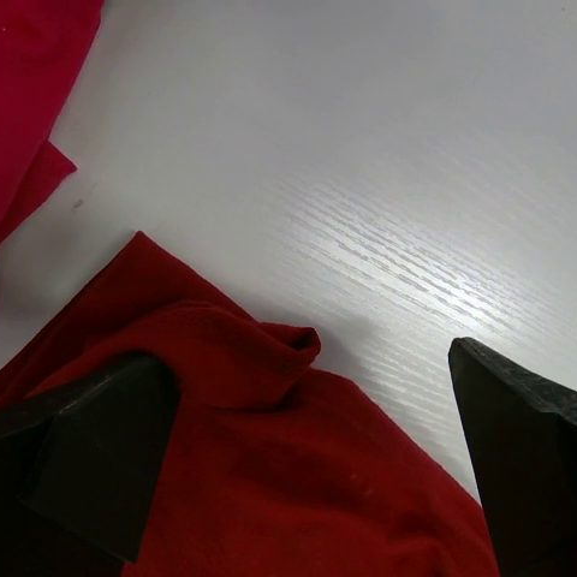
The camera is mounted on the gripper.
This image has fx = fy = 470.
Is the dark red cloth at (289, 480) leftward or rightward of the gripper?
left
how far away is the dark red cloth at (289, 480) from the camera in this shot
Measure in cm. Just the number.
17.6
